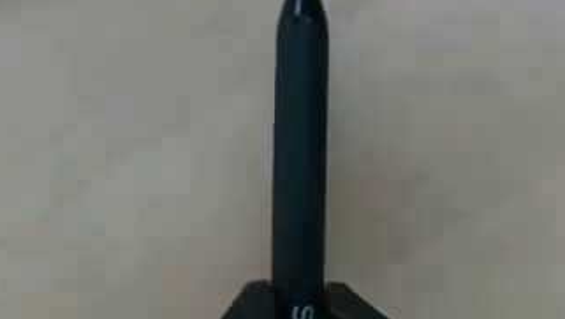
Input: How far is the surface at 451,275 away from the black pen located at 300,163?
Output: About 5.4 cm apart.
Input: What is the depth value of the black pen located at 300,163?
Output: The black pen located at 300,163 sits about 10.3 cm away.
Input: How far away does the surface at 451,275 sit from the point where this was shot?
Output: 13.3 cm or so.
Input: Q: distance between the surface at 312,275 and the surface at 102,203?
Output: About 6.3 cm.
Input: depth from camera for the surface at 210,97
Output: I'd estimate 13.7 cm.
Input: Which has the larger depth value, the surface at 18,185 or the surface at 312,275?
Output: The more distant is the surface at 18,185.
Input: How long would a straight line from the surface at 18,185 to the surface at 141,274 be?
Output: My estimate is 3.8 cm.
